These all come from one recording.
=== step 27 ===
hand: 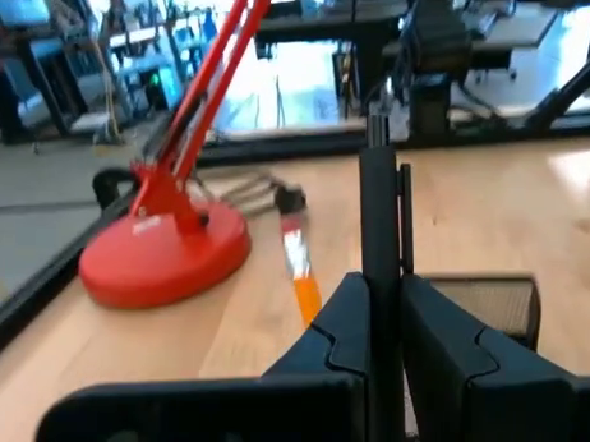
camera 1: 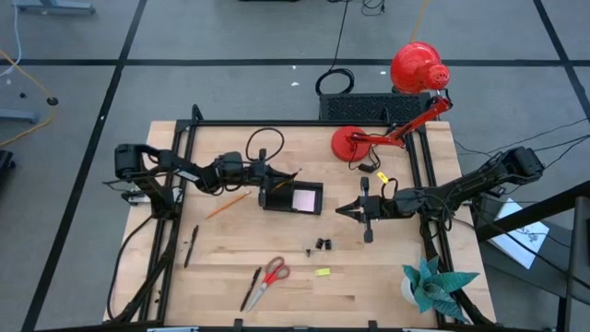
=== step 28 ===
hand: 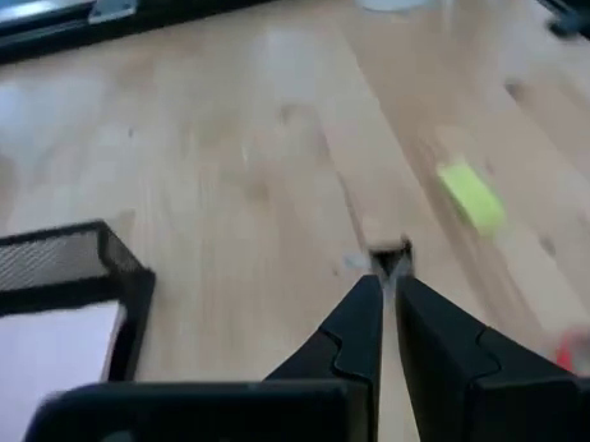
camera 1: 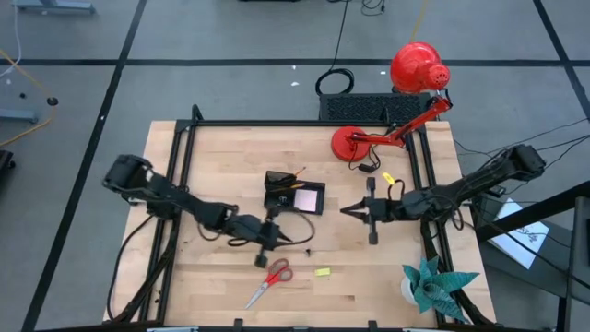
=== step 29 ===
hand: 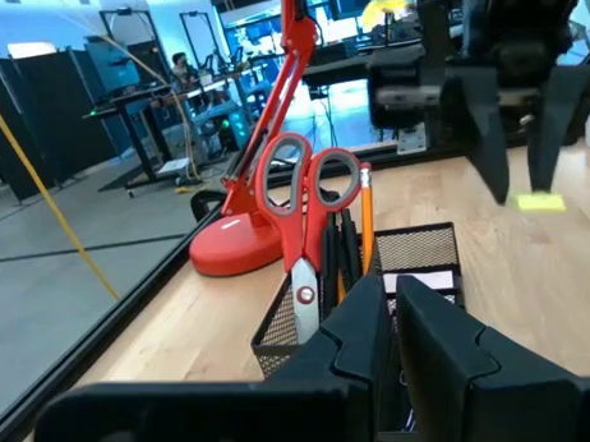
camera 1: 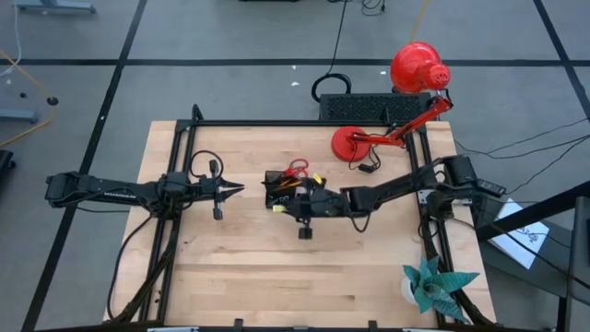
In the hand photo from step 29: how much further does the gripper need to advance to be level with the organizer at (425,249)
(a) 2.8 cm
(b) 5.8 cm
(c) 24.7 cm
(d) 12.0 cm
c
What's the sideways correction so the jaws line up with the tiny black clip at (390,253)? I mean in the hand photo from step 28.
right by 1.1 cm
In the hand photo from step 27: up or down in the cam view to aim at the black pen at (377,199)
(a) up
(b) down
a
